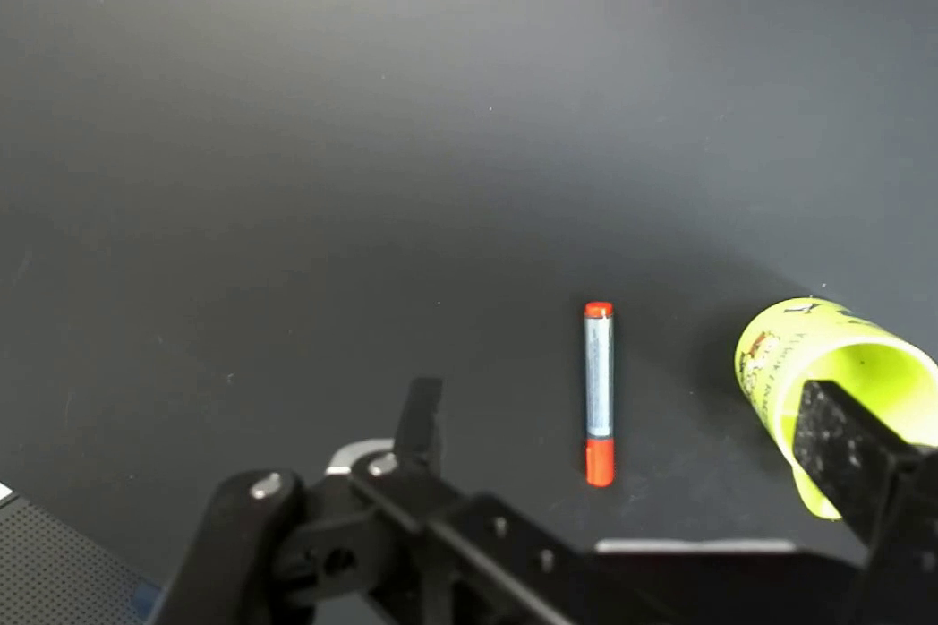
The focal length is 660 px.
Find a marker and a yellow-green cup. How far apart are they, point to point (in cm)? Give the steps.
Marker: pixel (599, 310), depth ≈ 42.2 cm
Yellow-green cup: pixel (809, 341), depth ≈ 35.2 cm
Offset in the image plane ≈ 10.4 cm
Depth offset = 42.2 - 35.2 = 7.0 cm
Straight-line distance = √(offset in the image plane² + depth offset²) = √(10.4² + 7.0²) = 12.5 cm
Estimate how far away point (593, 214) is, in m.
0.425
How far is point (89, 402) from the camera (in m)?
0.502
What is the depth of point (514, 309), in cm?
44.7
